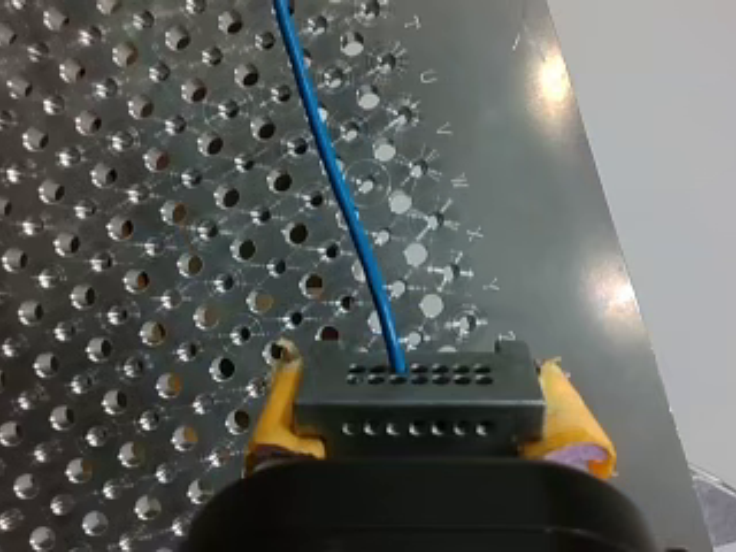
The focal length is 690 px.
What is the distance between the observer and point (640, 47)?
0.25m

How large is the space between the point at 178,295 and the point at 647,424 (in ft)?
0.58

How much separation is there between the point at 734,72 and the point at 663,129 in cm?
3.4

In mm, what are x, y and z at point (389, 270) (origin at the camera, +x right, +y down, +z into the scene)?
(8, -2, 253)

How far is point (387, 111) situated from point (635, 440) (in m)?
0.15

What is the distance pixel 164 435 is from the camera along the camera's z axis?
10.04 inches

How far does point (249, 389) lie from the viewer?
0.26 metres

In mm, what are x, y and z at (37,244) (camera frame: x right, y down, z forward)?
(-119, -11, 260)

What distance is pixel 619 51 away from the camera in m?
0.26

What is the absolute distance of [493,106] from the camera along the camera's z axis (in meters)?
0.25

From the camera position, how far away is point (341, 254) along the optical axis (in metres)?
0.25

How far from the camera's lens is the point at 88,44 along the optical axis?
0.857 ft

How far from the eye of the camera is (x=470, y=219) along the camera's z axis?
252 millimetres

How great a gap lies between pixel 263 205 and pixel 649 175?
0.471 ft

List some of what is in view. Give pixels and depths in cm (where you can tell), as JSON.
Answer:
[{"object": "perforated table", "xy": [90, 231], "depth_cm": 25.9}, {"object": "black connector", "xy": [419, 389]}, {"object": "blue cable", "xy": [348, 196]}]
